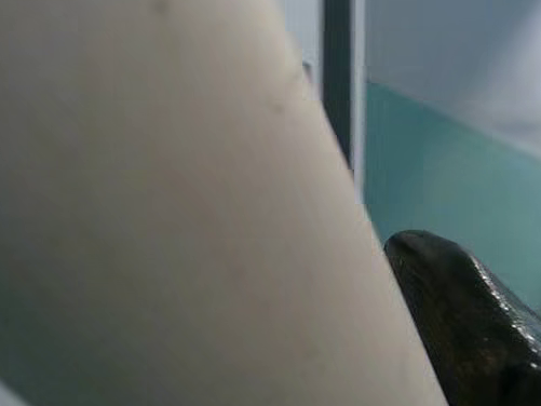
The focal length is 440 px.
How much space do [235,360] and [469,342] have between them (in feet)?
0.110

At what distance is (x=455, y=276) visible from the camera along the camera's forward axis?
69 mm

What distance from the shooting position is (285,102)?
2.12 inches

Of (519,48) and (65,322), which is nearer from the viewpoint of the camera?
(65,322)

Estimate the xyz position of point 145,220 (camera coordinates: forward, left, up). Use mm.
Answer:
(49, 14, -2)

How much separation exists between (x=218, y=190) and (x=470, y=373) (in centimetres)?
4.3

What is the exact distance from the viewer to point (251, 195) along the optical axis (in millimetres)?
52

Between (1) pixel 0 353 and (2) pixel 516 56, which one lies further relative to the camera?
(2) pixel 516 56

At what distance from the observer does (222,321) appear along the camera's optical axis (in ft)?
0.173

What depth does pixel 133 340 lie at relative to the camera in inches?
2.03

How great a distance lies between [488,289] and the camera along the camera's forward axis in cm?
6.7

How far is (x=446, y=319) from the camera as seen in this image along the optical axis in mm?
65

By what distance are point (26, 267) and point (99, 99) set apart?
20 millimetres

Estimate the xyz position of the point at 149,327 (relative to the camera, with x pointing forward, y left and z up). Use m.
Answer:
(0.051, 0.014, -0.015)

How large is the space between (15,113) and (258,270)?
31mm

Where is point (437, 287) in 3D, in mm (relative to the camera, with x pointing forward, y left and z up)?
(69, -27, -14)

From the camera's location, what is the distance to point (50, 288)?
50mm

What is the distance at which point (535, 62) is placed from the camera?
810mm
